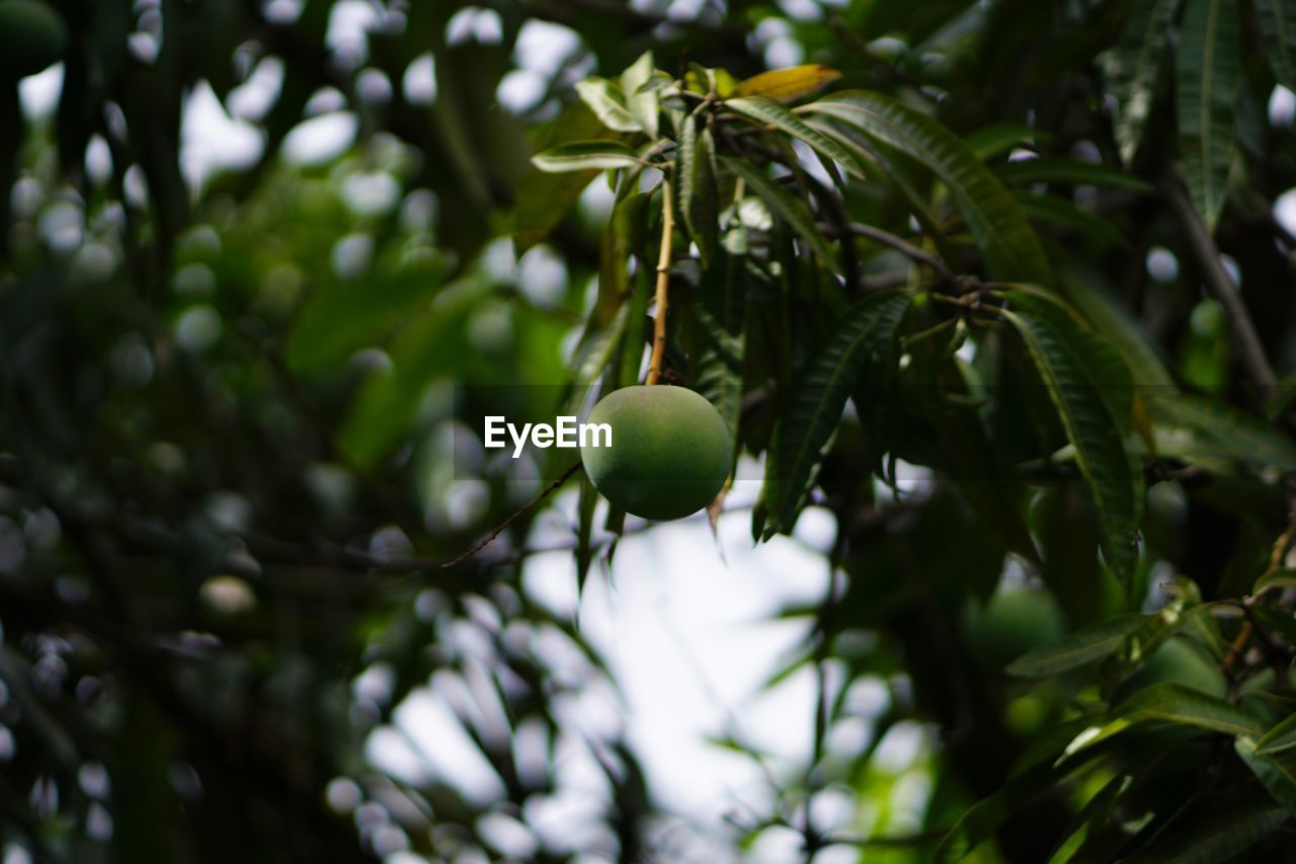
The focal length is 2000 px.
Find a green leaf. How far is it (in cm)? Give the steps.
Pixel: (1087, 414)
Edge pixels: (1038, 295), (1132, 572)
Apparent size = √((1132 − 1038)² + (572 − 295)²) = 293 px
Physical size ≈ 15.3 cm
Distance from the camera = focal length × physical size / apparent size = 2000 × 15.3 / 293 = 104.4 cm
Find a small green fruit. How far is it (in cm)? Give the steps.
Pixel: (658, 452)
Edge pixels: (582, 447), (729, 465)
Apparent size = √((729 − 582)² + (465 − 447)²) = 148 px
Physical size ≈ 6.7 cm
Distance from the camera = focal length × physical size / apparent size = 2000 × 6.7 / 148 = 90.5 cm
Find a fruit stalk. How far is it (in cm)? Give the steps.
Pixel: (662, 286)
Edge pixels: (655, 382), (667, 181)
Apparent size = √((667 − 655)² + (382 − 181)²) = 201 px
Physical size ≈ 9.3 cm
Distance from the camera = focal length × physical size / apparent size = 2000 × 9.3 / 201 = 92.5 cm
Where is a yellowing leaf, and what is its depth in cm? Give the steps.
Pixel: (790, 82)
Edge pixels: (737, 90), (840, 74)
Apparent size = √((840 − 737)² + (90 − 74)²) = 104 px
Physical size ≈ 5.7 cm
Distance from the camera = focal length × physical size / apparent size = 2000 × 5.7 / 104 = 109.6 cm
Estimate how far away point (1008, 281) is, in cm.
110.0
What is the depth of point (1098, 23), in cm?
134.1
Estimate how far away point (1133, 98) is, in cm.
126.3
